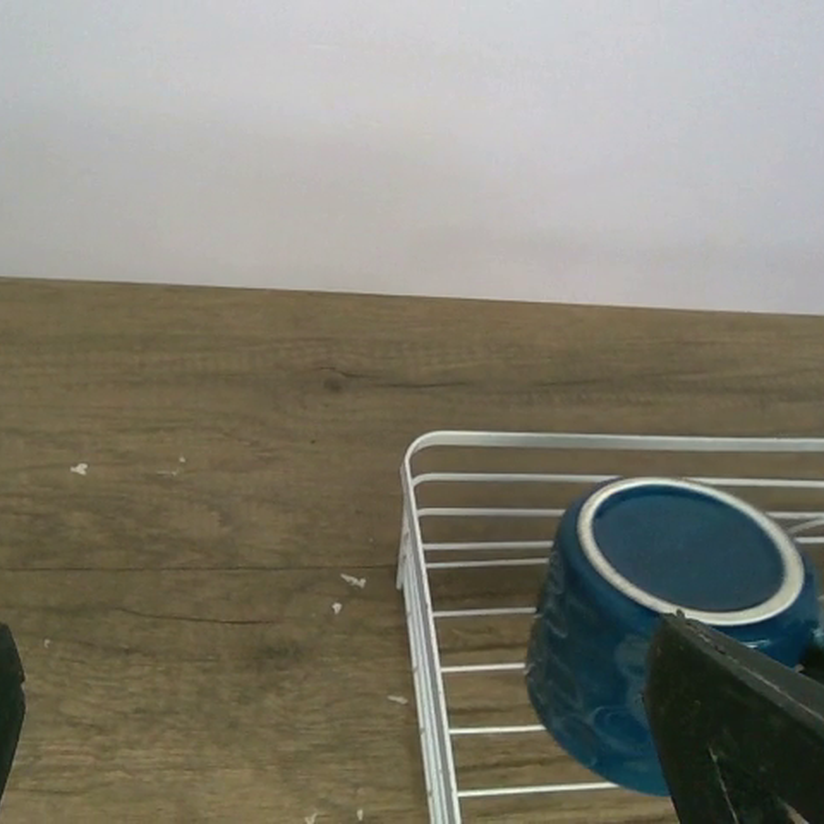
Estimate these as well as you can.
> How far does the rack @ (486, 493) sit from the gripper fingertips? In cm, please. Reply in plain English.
The straight-line distance between the gripper tips and the rack @ (486, 493) is 36.7cm.
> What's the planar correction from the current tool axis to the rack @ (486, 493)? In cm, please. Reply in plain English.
In the end effector's frame, pointing the fingers straight at the rack @ (486, 493) calls for a shift of 10.4cm to the right and 16.2cm down.
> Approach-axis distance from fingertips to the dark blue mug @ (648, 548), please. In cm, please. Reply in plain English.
The approach-axis offset between the TCP and the dark blue mug @ (648, 548) is 12.0cm.
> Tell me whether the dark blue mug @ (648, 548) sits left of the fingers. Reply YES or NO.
NO
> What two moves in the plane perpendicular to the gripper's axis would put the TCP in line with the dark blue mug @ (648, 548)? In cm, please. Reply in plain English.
To line the gripper up with the dark blue mug @ (648, 548) in its own frame, it should move 11.1cm to the right and 6.8cm down.
